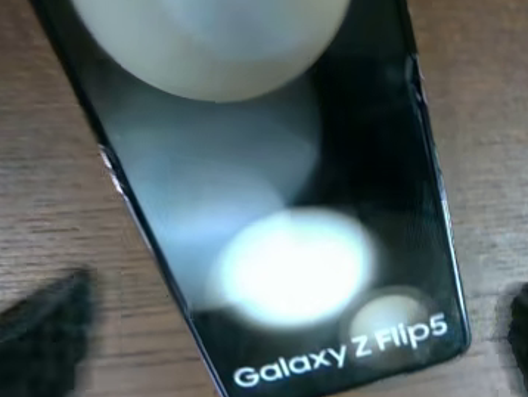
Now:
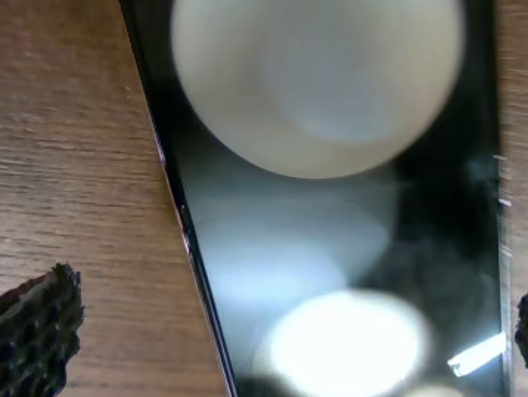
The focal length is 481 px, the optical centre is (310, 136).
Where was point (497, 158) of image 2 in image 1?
[414, 58]
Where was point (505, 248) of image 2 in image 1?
[436, 151]
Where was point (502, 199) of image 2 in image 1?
[425, 101]
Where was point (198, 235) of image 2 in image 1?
[127, 174]
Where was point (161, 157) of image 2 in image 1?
[75, 98]
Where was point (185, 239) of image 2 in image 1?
[116, 182]
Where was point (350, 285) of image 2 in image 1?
[287, 206]
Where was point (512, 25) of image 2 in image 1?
out of view
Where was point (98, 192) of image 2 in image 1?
[19, 143]
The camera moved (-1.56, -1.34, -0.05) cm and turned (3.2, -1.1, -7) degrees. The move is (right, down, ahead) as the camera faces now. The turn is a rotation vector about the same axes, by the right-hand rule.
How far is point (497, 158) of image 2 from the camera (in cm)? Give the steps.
Match in image 1: (414, 58)
Lens distortion: small
With the camera's turn undone = (414, 58) rotated by (-3.2, 1.1, 7) degrees = (430, 99)
Shift in x = 430 - 497 = -67 px
Pixels from centre = 430 - 310 = 120 px
Depth = (focal length * move right - pixels from centre * move ahead) / shift = (481 * (-1.56) - 120 * (-0.05)) / (-67) = (-750.36 - (-6)) / (-67) = -744.36 / (-67) = 11.1 cm
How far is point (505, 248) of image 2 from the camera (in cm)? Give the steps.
Match in image 1: (436, 151)
Lens distortion: small
With the camera's turn undone = (436, 151) rotated by (-3.2, 1.1, 7) degrees = (442, 194)
Shift in x = 442 - 505 = -63 px
Pixels from centre = 442 - 310 = 132 px
Depth = (focal length * move right - pixels from centre * move ahead) / shift = (481 * (-1.56) - 132 * (-0.05)) / (-63) = (-750.36 - (-6.6)) / (-63) = -743.76 / (-63) = 11.8 cm
